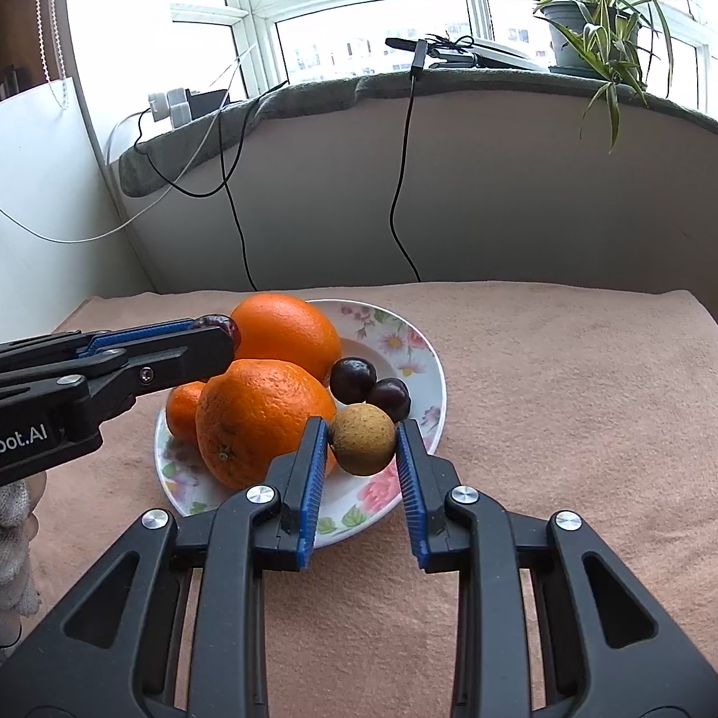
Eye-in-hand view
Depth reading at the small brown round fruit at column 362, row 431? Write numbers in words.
Eleven centimetres
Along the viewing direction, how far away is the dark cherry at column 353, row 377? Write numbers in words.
Nineteen centimetres
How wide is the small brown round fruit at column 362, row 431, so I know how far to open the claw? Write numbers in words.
Two centimetres
